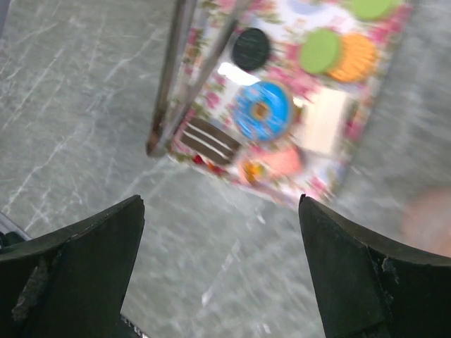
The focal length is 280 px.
the blue donut at <263, 109> - width: 6 centimeters.
